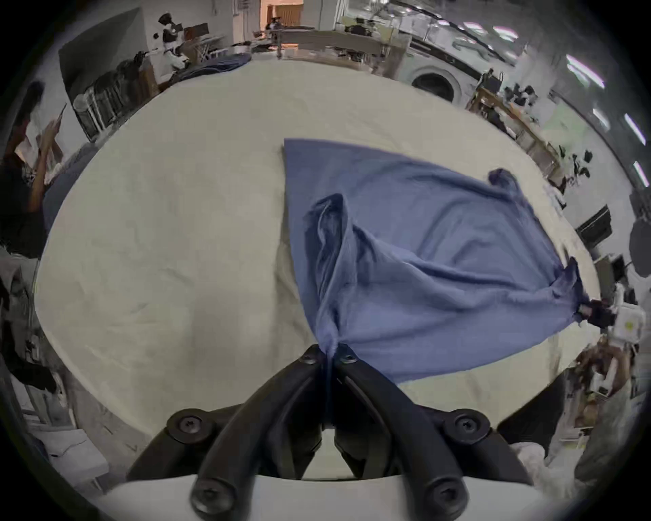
Along the camera's viewing axis, the spot at pixel (304, 93) is 346 millimetres out.
From the lens, the spot at pixel (331, 112) is about 317 millimetres away.
The estimated depth of the spot at pixel (404, 112) from the camera is 390 millimetres.
The spot at pixel (371, 110) appears at a camera distance of 351 millimetres.
Of the spot at pixel (404, 145) and the spot at pixel (237, 153), the one nearer the lens is the spot at pixel (237, 153).
The distance from the spot at pixel (331, 112) to the spot at pixel (237, 153) is 218 millimetres.
The image puts the spot at pixel (247, 205) at a depth of 211 millimetres.
